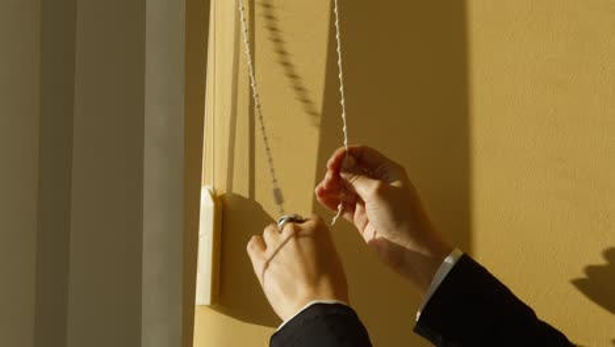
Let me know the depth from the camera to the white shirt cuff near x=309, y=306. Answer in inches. approx. 42.8 in
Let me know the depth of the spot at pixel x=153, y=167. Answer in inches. approx. 36.6 in
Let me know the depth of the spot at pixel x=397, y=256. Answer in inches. approx. 47.4 in
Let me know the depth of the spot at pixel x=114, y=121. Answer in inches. approx. 35.2 in
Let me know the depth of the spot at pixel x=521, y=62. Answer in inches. approx. 47.6 in
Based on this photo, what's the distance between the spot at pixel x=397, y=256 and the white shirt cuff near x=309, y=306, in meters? approx. 0.157 m
